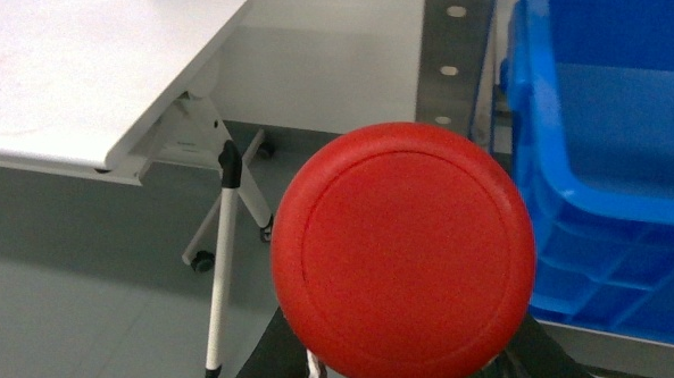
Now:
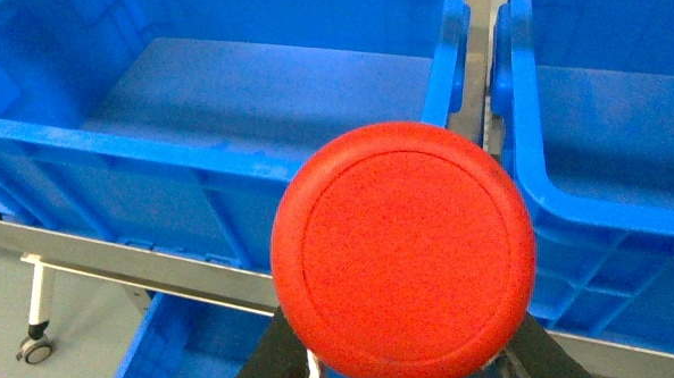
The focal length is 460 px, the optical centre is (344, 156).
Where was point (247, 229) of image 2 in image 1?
hidden
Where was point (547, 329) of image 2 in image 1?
[560, 325]
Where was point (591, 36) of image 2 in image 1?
[601, 34]
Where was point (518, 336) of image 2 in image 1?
on the gripper
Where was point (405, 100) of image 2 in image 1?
hidden
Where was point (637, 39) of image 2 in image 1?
[647, 36]
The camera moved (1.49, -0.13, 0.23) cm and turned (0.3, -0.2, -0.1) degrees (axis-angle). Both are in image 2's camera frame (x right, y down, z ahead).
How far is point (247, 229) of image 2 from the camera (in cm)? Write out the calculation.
In image 1: hidden, so can't triangulate
Estimated depth: about 32.7 cm
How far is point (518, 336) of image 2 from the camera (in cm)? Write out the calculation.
In image 1: it moves with the camera, so can't triangulate
Estimated depth: about 7.2 cm
